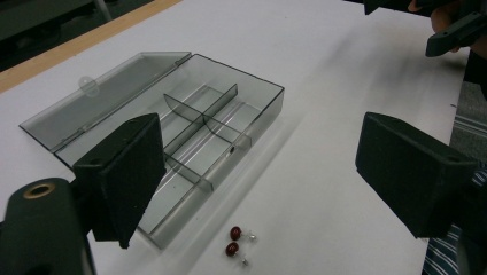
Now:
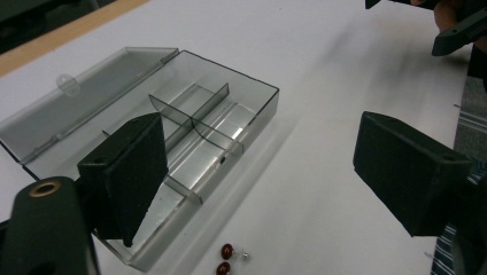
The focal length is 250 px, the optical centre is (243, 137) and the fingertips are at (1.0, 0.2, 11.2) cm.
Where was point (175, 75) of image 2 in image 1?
[188, 76]
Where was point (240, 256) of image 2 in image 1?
[248, 238]
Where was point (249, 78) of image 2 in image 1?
[256, 78]
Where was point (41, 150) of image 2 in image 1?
[69, 140]
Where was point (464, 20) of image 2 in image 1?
[455, 23]
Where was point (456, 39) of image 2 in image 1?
[447, 41]
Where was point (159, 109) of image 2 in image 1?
[172, 107]
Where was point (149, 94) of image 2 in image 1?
[164, 93]
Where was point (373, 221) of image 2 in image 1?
[374, 211]
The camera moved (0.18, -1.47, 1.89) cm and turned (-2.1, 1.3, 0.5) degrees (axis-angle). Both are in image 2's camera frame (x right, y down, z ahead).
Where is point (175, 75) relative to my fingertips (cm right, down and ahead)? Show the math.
In image 1: (188, 76)
Lens distortion: small
Corrected for the turn = (188, 76) rotated by (2.1, -1.3, -0.5) degrees = (181, 66)
Parallax in y = 66 - 75 = -9 px, too small to triangulate
Depth ≈ 28.7 cm
Right of the camera = (x - centre x) × depth / focal length = (175 - 243) × 28.7 / 250 = -7.8 cm
Down from the camera = (y - centre y) × depth / focal length = (75 - 137) × 28.7 / 250 = -7.1 cm
From the fingertips = (right, down, depth) - fingertips = (-7.8, -7.1, 28.7) - (1.0, 0.2, 11.2) = (-8.8, -7.3, 17.5) cm
Would closing now pinch that exact spot? no
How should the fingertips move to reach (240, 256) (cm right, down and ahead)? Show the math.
In image 1: (248, 238)
Lens distortion: small
Corrected for the turn = (248, 238) rotated by (2.1, -1.3, -0.5) degrees = (243, 227)
Parallax in y = 227 - 256 = -29 px
Pixels from centre = 227 - 137 = 90 px
Depth = (focal length × move down - pixels from centre × move ahead) / parallax = (250 × (-1.47) - 90 × 1.89) / (-29) = (-367.5 - 170.1) / (-29) = -537.6 / (-29) = 18.5 cm
Right of the camera = (x - centre x) × depth / focal length = (240 - 243) × 18.5 / 250 = -0.2 cm
Down from the camera = (y - centre y) × depth / focal length = (256 - 137) × 18.5 / 250 = 8.8 cm
From the fingertips = (right, down, depth) - fingertips = (-0.2, 8.8, 18.5) - (1.0, 0.2, 11.2) = (-1.2, 8.6, 7.3) cm
Would closing now pinch that exact spot? no
